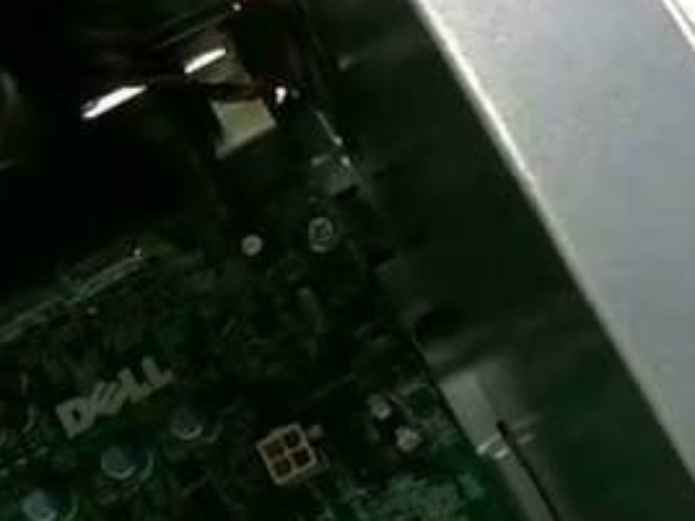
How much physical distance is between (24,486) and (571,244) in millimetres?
177

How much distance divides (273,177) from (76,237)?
0.052m

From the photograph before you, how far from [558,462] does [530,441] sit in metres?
0.033

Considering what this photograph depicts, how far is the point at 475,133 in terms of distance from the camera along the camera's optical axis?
3.64 inches

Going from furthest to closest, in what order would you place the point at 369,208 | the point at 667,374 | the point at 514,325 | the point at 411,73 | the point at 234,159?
the point at 369,208, the point at 234,159, the point at 514,325, the point at 411,73, the point at 667,374

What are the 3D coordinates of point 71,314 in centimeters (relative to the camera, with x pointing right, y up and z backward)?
(-6.1, -1.3, -23.9)

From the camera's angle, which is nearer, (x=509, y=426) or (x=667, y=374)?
(x=667, y=374)

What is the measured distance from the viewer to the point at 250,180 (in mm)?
227

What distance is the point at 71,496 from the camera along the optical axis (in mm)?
227

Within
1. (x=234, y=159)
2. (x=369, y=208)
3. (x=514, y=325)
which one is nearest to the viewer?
(x=514, y=325)

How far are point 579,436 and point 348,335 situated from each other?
10.1 cm

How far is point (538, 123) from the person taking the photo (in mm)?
87

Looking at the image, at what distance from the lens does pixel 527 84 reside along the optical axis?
88 mm

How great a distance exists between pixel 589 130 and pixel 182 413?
154 millimetres

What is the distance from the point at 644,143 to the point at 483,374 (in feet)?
0.474

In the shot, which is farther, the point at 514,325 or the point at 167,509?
the point at 167,509

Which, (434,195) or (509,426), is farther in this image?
(509,426)

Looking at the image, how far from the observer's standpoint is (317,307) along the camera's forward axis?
0.229 m

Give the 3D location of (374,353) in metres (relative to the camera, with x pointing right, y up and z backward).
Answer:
(0.006, -0.021, -0.226)

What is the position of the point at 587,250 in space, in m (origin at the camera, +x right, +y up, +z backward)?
(0.020, 0.001, -0.084)

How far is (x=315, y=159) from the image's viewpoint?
24.4cm

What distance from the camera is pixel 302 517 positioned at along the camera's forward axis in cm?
21.9

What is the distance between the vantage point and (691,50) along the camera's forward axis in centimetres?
8.7
